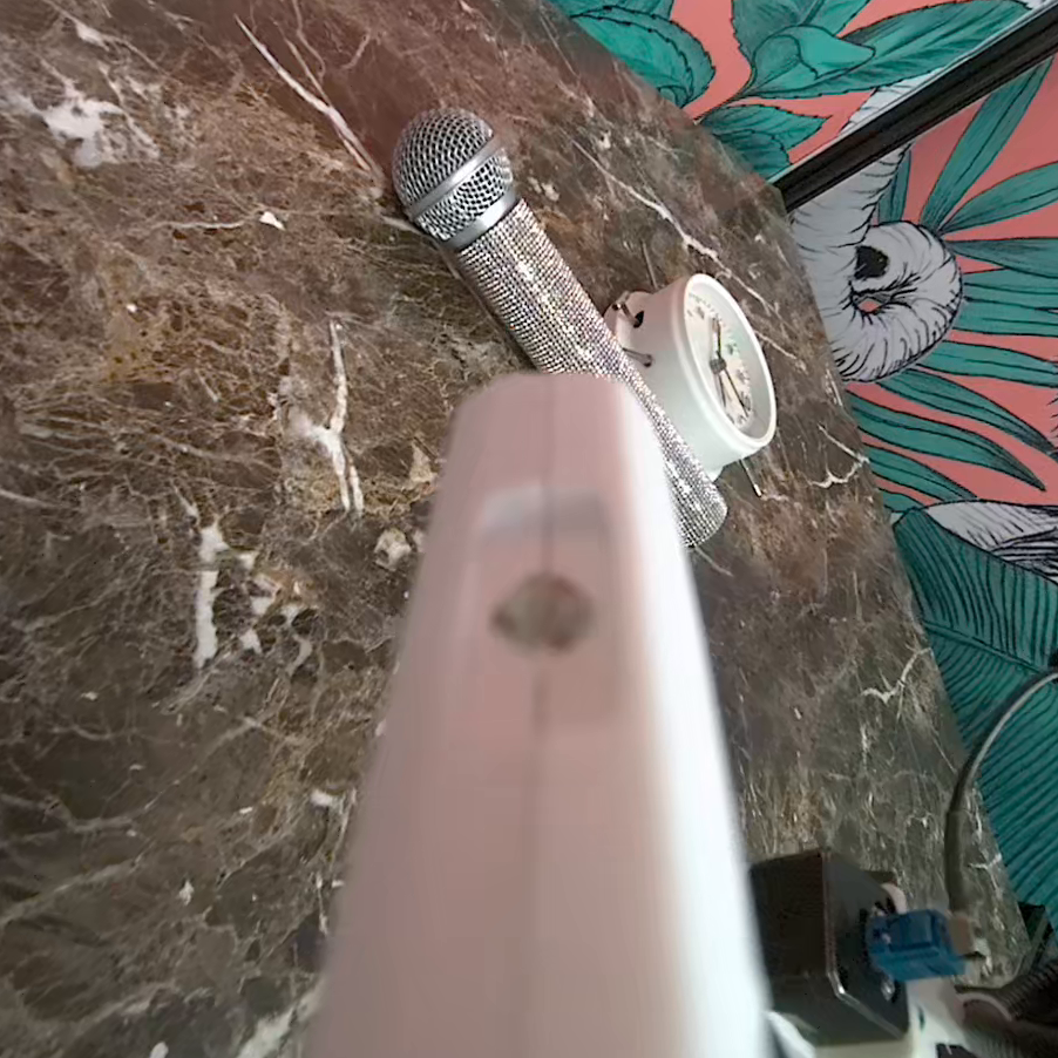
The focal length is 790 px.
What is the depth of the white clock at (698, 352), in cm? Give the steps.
Physical span ~ 10.3 cm
Edges: (657, 292), (762, 446)
Apparent span = sqrt((762 - 657)**2 + (446 - 292)**2) = 186 px
Distance = focal length * physical span / apparent span = 790 * 10.3 / 186 = 43.7 cm
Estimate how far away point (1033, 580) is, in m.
0.75
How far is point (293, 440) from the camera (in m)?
0.27
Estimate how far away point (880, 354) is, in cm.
86.3
